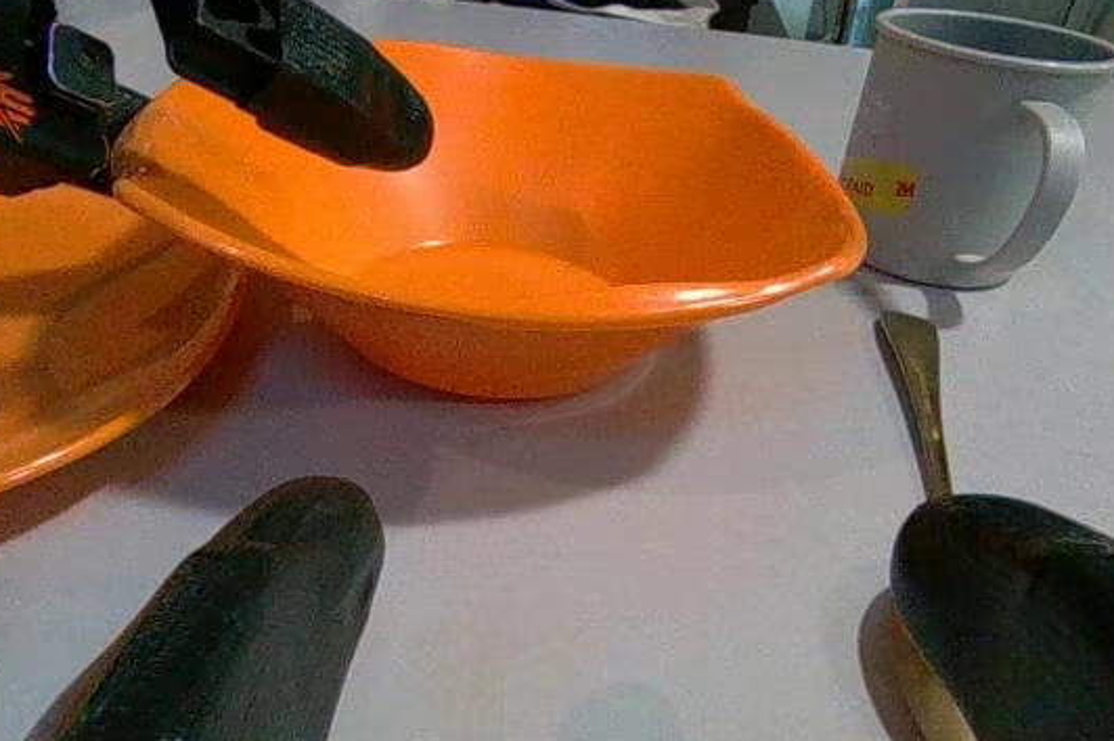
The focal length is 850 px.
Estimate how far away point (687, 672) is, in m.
0.158
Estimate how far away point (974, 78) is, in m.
0.261
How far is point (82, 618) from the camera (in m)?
0.156
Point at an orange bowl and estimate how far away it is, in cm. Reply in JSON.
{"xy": [595, 212], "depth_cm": 28.3}
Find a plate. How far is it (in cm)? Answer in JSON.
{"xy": [59, 317], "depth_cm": 23.1}
